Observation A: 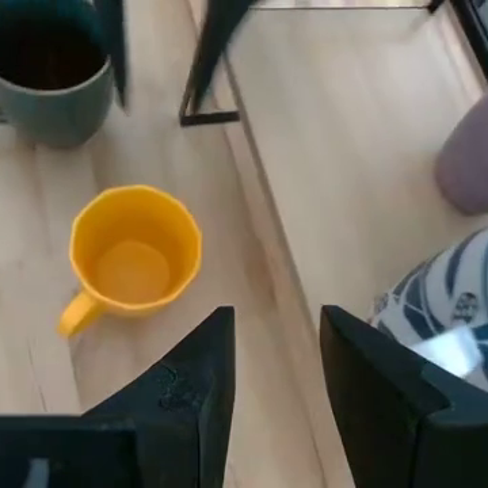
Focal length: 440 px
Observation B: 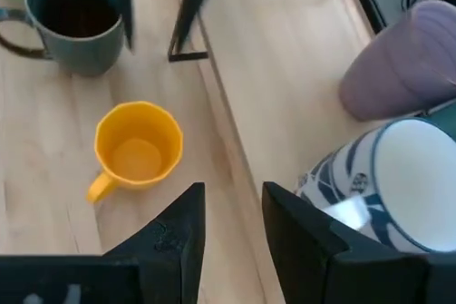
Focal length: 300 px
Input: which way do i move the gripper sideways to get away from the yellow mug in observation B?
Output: Right
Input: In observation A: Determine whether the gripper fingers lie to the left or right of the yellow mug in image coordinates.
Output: Right
